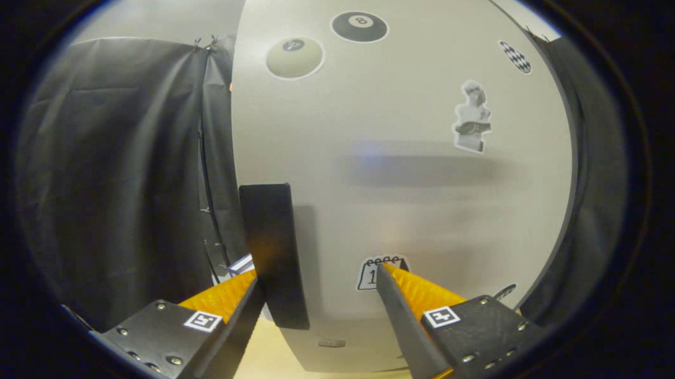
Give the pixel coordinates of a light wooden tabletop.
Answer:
(294,377)

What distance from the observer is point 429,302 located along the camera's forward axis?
8.7cm

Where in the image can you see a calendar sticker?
(369, 277)

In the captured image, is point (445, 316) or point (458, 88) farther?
point (458, 88)

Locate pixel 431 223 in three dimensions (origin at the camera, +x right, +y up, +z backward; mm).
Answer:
(66, -27, -132)

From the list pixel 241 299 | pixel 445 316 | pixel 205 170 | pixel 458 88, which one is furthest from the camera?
pixel 205 170

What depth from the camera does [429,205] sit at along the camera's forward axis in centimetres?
13.0

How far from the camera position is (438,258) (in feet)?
0.449

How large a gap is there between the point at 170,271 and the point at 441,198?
90.0cm

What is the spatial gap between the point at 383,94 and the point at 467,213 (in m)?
0.111

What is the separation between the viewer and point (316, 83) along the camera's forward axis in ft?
0.388

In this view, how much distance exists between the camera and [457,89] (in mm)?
111

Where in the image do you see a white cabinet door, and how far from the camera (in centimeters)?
(396, 161), 12.6 centimeters

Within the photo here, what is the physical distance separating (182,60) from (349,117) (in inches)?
35.03

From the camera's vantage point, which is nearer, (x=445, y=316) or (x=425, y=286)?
(x=445, y=316)

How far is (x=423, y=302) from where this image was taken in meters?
0.089

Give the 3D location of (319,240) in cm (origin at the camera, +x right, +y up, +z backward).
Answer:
(-1.2, -4.0, -13.8)

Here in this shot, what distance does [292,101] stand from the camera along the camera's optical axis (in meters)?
0.121

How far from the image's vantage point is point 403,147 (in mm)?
124

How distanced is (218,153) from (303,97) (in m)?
0.686
